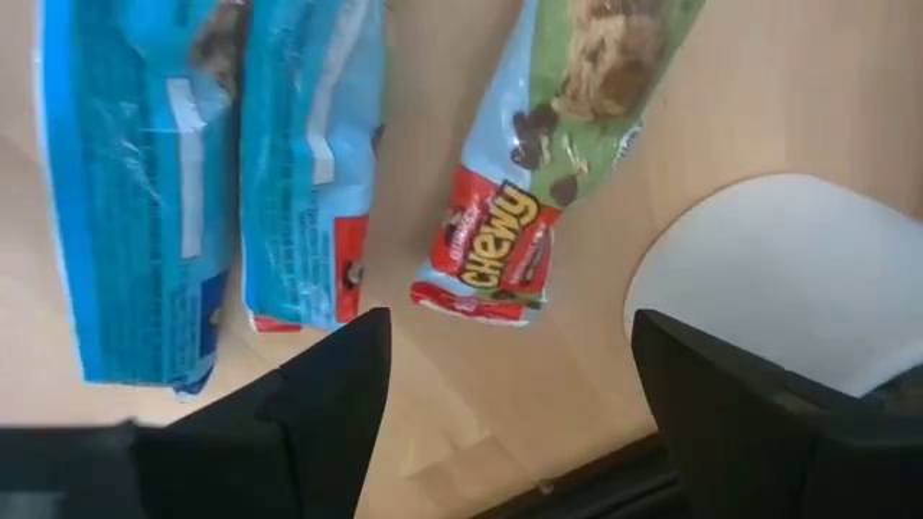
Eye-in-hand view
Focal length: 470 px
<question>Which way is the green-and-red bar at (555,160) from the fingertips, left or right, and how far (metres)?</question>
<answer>0.013 metres to the right</answer>
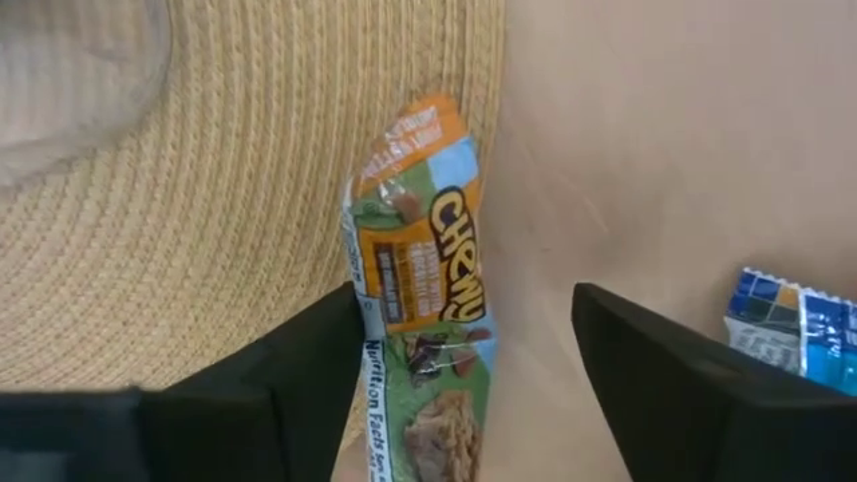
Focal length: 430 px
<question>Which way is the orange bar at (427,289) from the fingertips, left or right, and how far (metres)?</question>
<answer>0.011 metres to the left</answer>
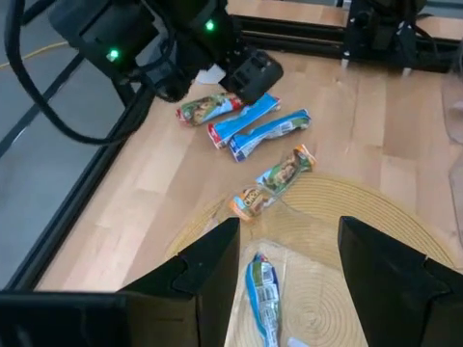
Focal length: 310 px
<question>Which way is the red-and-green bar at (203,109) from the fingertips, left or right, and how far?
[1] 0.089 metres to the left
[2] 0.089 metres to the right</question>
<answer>[1]</answer>
